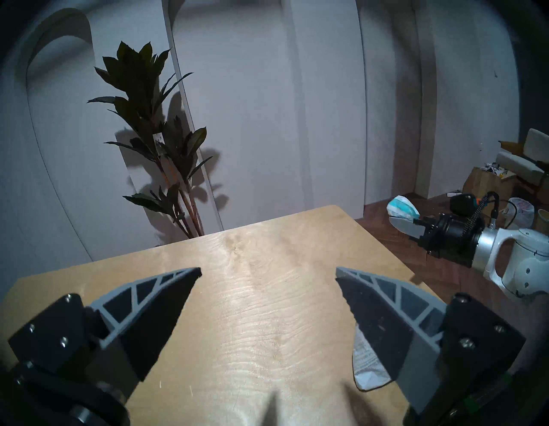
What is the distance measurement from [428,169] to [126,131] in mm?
2594

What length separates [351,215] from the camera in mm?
1878

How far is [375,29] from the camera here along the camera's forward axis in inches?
55.83

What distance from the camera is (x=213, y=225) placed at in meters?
1.647

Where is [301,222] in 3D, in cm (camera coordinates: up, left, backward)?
(-3.2, -9.2, -59.0)

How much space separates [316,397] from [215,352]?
16.2 cm

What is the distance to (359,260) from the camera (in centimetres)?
42.6

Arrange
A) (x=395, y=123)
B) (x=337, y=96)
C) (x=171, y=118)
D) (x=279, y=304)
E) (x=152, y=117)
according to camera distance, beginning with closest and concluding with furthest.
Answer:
(x=279, y=304), (x=152, y=117), (x=171, y=118), (x=337, y=96), (x=395, y=123)

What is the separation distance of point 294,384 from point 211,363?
0.127 metres

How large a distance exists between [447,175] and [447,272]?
51.65 inches

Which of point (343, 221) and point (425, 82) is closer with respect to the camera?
point (343, 221)

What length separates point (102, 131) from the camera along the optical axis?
1.334 metres

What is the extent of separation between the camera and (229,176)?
1.705 m

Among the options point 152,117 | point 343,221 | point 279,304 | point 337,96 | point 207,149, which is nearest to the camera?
point 279,304

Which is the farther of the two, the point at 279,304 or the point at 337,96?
the point at 337,96

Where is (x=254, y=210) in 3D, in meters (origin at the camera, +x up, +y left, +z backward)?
(0.014, 0.138, -1.875)

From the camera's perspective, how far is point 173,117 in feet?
4.145

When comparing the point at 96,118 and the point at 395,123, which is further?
the point at 395,123

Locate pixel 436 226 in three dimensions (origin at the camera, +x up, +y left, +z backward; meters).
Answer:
(-0.024, -0.274, -0.311)

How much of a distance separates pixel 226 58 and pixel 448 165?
2.283 metres

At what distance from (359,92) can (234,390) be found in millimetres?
1778

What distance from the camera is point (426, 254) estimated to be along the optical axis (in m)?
1.348

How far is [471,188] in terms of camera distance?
5.519ft
